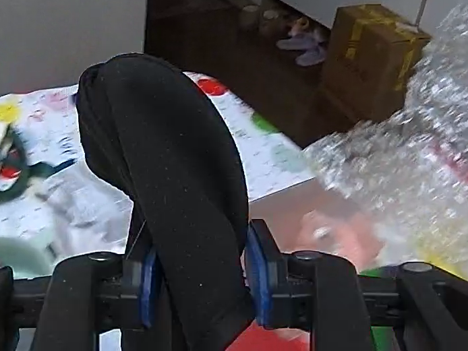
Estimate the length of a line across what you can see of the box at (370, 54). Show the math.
Actual size ≈ 49.4 cm
Edge pixels: (346, 114), (389, 10)
Apparent size = √((389 - 346)² + (114 - 10)²) = 113 px
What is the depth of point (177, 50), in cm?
249.6
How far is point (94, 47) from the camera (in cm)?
149.6
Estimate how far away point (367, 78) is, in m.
2.012
